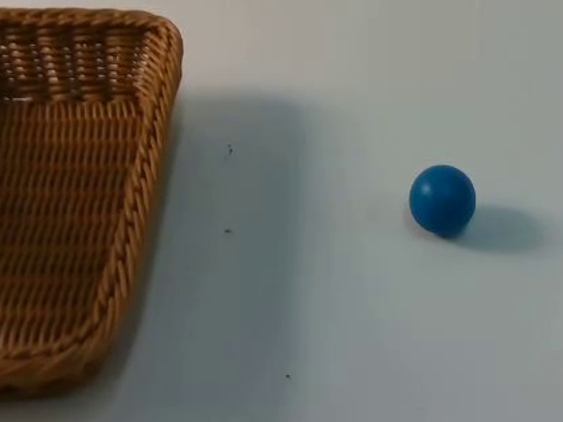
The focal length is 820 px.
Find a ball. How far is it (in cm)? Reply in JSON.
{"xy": [442, 198], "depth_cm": 50.2}
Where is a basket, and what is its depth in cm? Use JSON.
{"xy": [40, 200], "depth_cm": 53.4}
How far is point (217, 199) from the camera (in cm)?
55.3
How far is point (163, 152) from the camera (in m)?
0.525
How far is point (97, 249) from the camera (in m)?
0.509
